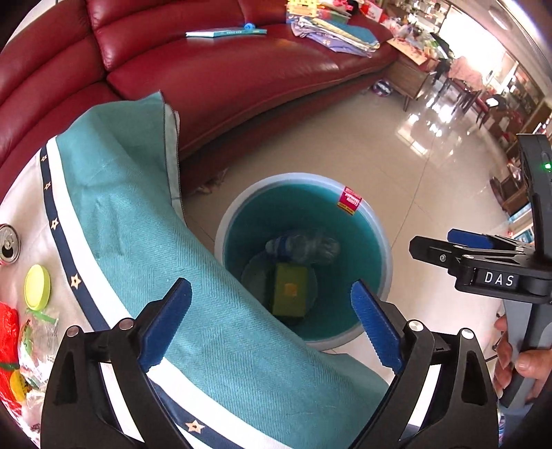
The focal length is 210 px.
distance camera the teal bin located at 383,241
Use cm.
26.8 centimetres

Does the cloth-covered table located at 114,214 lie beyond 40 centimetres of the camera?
Nope

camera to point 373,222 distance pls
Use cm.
28.1 centimetres

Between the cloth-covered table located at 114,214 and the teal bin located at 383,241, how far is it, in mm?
335 millimetres

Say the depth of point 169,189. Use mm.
370 millimetres

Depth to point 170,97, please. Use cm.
36.3 centimetres

